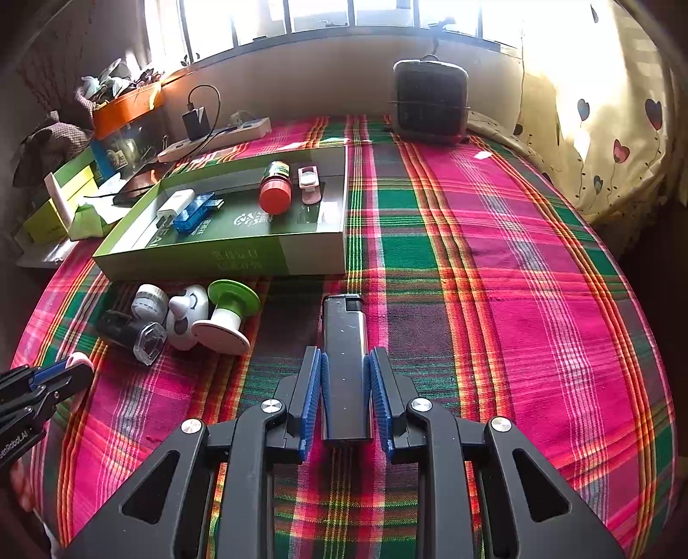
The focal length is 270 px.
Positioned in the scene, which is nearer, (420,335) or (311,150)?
(420,335)

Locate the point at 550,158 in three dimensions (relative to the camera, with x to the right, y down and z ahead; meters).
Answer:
(0.429, -0.268, 0.369)

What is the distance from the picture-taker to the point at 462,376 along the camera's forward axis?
0.122 m

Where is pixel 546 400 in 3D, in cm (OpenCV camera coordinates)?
(11.3, 6.2, 10.4)

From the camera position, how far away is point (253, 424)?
2.70 inches

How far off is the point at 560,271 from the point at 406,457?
19.8 cm

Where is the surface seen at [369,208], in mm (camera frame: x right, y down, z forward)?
(24, -71, 225)

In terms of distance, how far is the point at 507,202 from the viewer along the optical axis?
22.9 cm

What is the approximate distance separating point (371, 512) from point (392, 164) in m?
0.321

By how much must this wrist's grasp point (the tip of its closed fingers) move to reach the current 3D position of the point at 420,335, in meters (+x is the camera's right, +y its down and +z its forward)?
(0.042, -0.010, 0.012)

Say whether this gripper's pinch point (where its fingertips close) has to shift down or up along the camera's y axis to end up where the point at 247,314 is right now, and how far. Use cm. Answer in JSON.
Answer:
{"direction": "up", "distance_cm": 2.1}

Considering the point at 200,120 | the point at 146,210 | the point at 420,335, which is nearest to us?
the point at 420,335

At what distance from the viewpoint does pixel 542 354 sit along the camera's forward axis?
0.401ft

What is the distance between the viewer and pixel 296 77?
17.43 inches

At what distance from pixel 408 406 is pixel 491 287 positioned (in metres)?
0.120

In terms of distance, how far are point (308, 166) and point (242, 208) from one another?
0.081 meters

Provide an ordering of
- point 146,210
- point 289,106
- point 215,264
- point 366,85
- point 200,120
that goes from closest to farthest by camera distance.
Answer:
point 215,264 → point 146,210 → point 200,120 → point 366,85 → point 289,106

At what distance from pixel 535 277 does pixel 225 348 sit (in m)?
0.215

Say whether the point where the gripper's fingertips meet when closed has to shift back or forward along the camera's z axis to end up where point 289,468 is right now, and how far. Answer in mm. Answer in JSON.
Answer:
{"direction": "back", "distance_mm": 30}

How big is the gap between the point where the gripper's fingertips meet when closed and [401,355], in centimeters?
3.1

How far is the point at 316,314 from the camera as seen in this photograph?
0.511 feet

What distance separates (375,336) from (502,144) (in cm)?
45.3

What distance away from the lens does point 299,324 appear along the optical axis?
15.3 cm

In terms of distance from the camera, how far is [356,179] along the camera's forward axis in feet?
0.869

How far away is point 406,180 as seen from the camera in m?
0.257

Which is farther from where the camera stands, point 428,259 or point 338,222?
point 338,222

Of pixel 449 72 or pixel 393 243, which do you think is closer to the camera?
pixel 393 243
